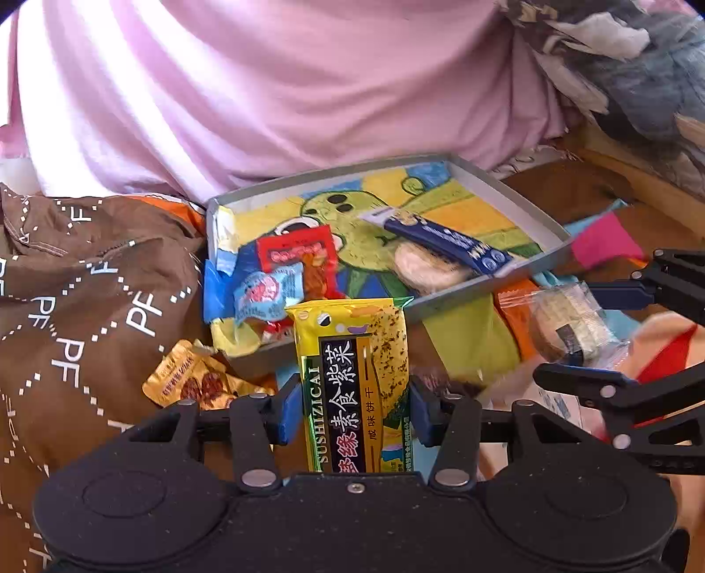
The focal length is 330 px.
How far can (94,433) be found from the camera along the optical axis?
0.483 ft

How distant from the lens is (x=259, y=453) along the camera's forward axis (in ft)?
0.234

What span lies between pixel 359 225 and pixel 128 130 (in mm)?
311

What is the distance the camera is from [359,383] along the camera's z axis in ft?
0.466

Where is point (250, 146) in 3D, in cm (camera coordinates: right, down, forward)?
(-13.0, -19.3, 35.6)

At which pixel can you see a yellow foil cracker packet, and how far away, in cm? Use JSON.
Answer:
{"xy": [355, 379], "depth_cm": 14.2}

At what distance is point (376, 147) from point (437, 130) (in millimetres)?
101

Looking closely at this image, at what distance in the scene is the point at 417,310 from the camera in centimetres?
24.7

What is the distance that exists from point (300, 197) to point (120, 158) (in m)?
0.247

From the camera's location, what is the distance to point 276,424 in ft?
0.338

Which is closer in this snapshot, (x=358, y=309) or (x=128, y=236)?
(x=358, y=309)

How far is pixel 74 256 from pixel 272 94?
0.977 feet

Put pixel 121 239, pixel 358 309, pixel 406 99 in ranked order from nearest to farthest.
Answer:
1. pixel 358 309
2. pixel 121 239
3. pixel 406 99

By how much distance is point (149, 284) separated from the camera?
220mm

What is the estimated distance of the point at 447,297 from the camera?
0.250m

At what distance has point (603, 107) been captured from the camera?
1.028 ft

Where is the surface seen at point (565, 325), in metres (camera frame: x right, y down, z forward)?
(0.111, 0.011, 0.150)

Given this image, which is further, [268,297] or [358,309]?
[268,297]
